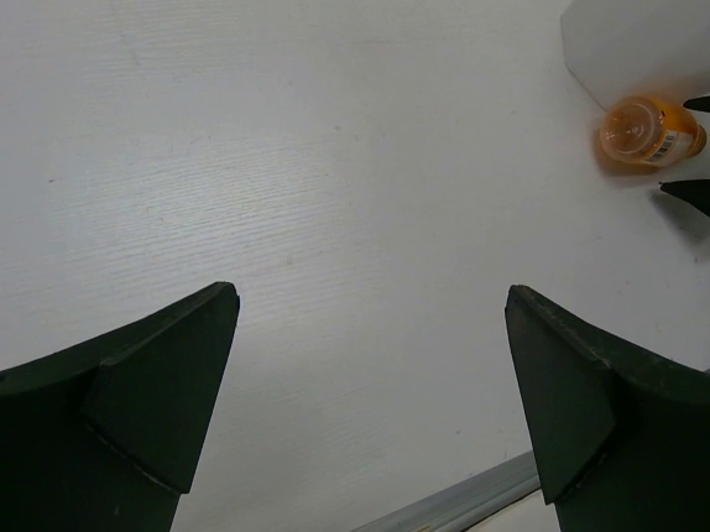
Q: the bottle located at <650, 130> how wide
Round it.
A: I'd say 0.06 metres.
